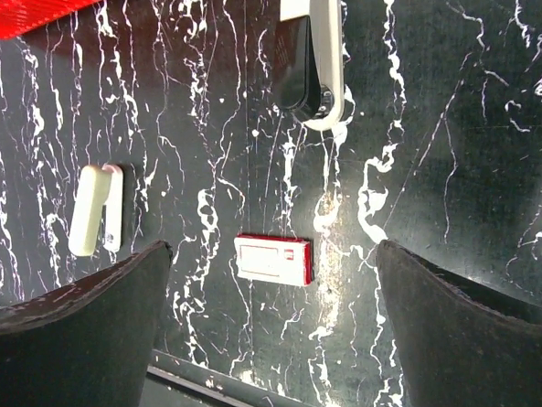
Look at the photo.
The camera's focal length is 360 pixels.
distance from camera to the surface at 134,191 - 42cm
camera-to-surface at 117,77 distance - 41cm
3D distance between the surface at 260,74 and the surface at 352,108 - 9cm
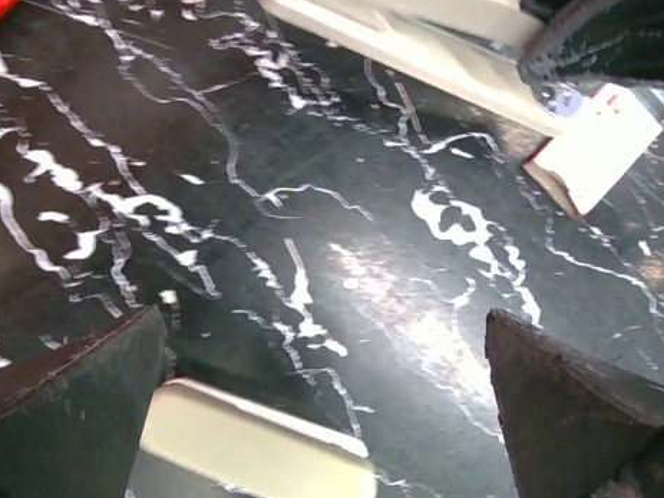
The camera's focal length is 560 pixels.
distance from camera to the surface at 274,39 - 29cm
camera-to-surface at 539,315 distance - 30cm
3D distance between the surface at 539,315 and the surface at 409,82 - 14cm
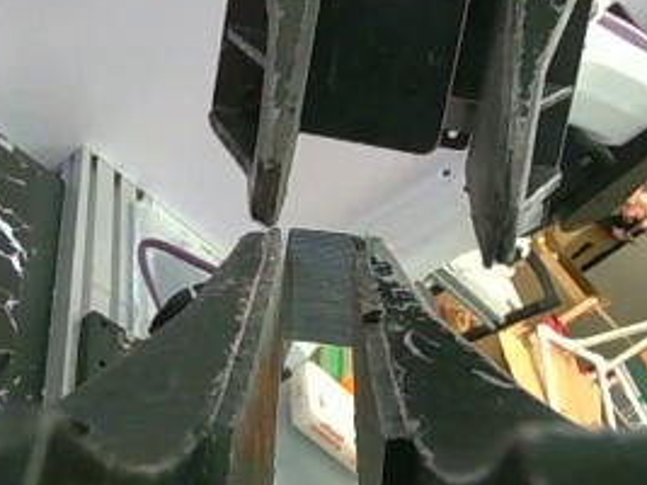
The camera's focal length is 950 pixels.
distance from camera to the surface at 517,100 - 18cm
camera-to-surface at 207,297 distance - 11cm
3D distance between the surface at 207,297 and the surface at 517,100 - 9cm
